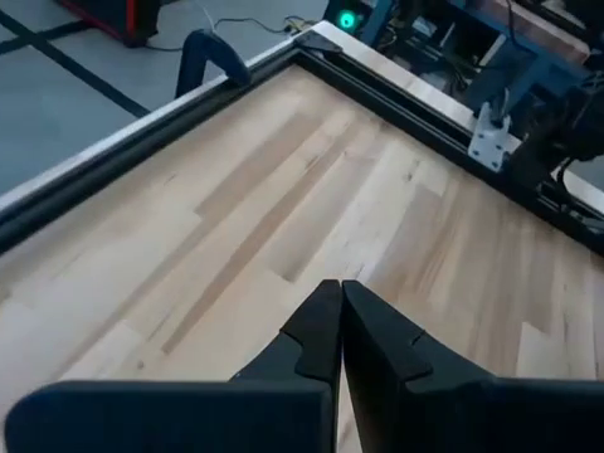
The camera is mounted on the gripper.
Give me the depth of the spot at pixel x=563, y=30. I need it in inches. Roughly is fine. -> 52
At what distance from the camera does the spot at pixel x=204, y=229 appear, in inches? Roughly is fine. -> 14
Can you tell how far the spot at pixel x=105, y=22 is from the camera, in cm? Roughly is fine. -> 194
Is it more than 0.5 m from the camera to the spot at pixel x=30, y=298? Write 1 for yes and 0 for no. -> 0
